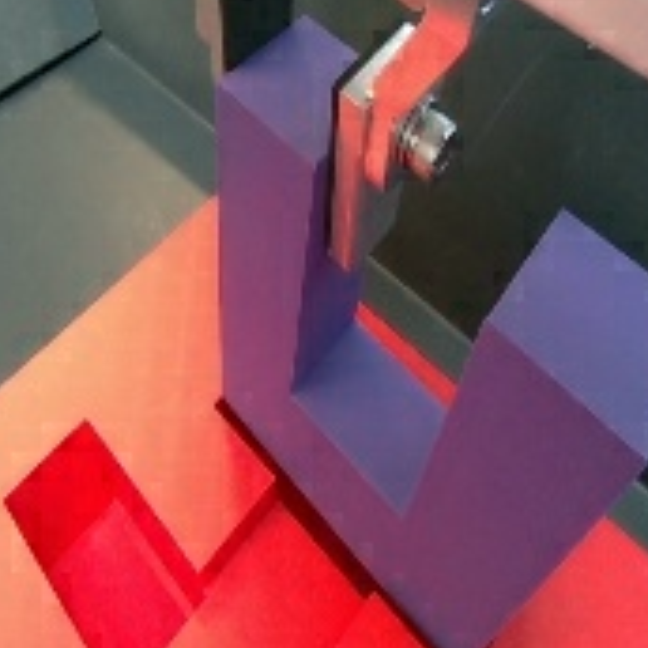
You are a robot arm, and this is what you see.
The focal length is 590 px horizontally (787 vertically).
Operator: What depth does the camera see the spot at 182,160 at (centimeters)? Reply in plain English.
Robot: 35cm or so.
Operator: Checking: how far is the spot at 291,567 from my camera right now (centimeters)? Reply in plain English.
Robot: It's roughly 19cm from the lens.
Operator: Depth of the spot at 506,47 from the viewer (centimeters)? Reply in plain English.
Robot: Around 24cm.
Operator: how far away is the spot at 506,495 from the camera in this shot
(Unit: centimeters) Reply in plain English.
Robot: The spot at 506,495 sits about 13cm away.
